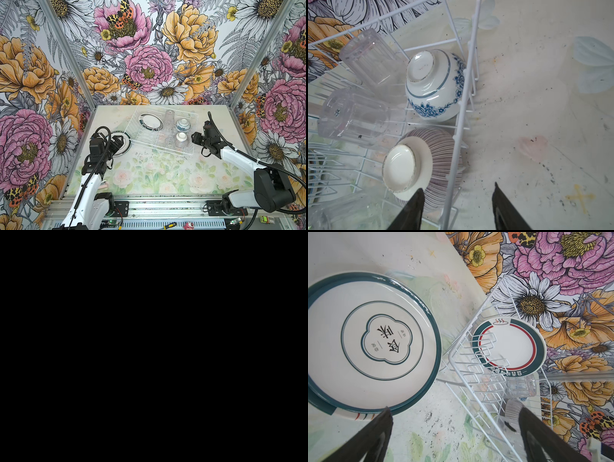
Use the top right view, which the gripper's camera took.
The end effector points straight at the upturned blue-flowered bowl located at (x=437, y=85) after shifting 3 cm left and 5 cm up.
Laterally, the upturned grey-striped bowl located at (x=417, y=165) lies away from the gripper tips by 4 cm left.
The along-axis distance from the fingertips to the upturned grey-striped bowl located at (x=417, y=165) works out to 4 cm.
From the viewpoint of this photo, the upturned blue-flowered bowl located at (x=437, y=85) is 17 cm away.
